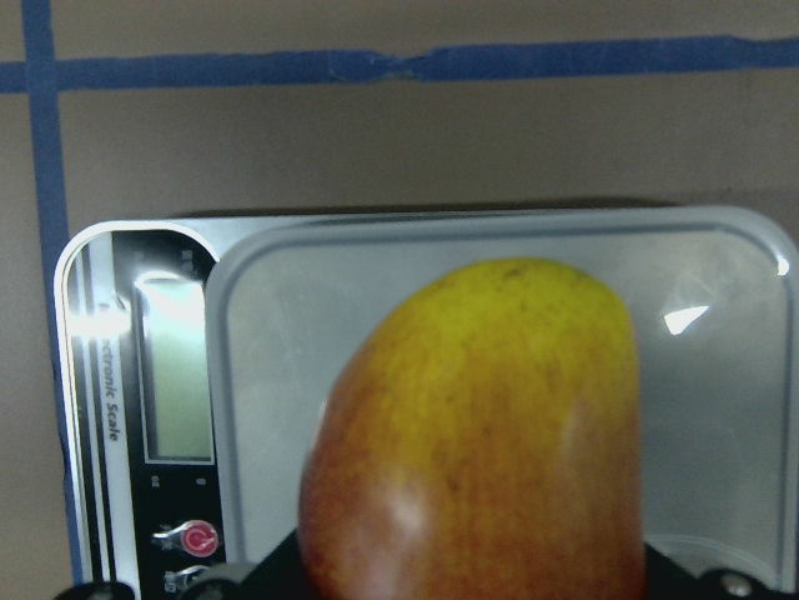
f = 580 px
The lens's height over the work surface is 180 mm.
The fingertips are 27 mm off the work surface.
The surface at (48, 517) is 0 mm above the work surface.
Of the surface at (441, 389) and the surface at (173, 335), the surface at (173, 335) is lower.
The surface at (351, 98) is 0 mm above the work surface.
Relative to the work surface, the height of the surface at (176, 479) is 21 mm.
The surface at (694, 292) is 36 mm above the work surface.
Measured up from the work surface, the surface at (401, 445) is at 92 mm.
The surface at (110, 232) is 22 mm above the work surface.
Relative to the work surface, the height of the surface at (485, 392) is 86 mm.
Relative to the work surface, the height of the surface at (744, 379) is 36 mm.
